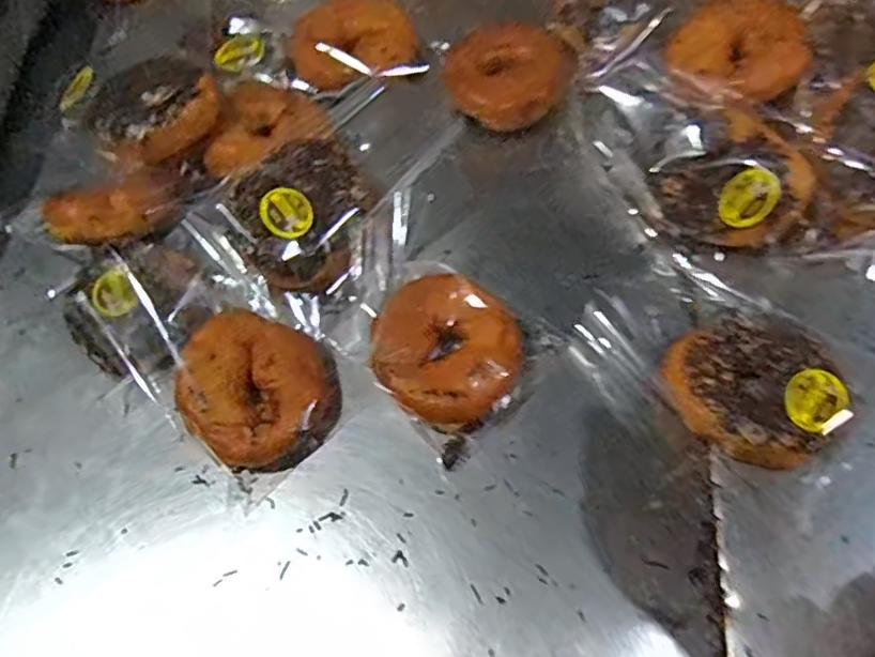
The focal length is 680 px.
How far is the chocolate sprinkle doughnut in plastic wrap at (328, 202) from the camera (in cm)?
46.1
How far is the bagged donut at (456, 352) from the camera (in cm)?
44.4
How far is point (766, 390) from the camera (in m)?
0.403
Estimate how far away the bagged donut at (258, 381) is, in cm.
43.8
